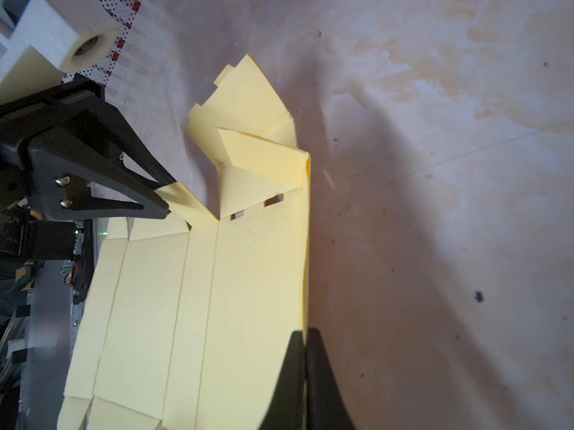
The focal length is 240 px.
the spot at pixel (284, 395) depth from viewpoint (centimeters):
6.5
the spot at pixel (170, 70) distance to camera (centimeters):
31.8
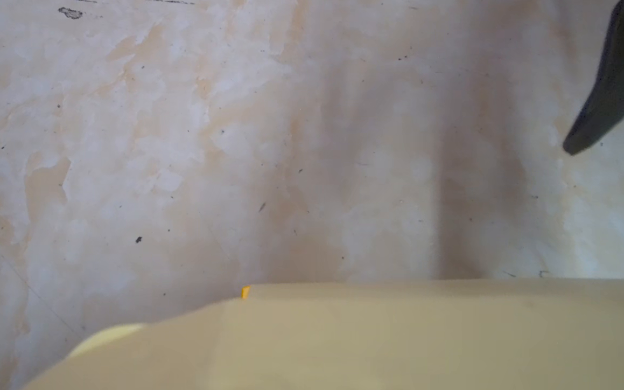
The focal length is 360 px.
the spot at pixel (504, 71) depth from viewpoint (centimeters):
28.9
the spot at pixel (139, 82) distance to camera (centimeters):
24.5
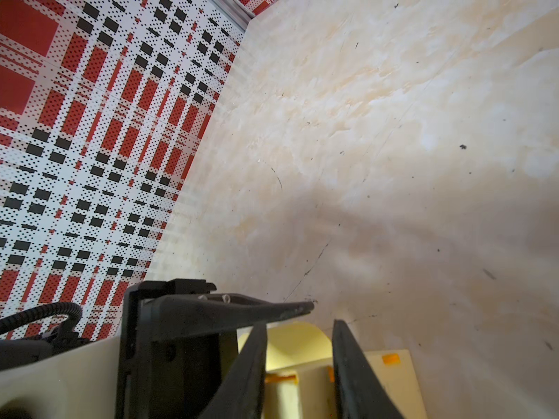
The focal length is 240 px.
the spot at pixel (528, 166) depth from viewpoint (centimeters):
11.9
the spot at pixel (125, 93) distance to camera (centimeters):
56.6
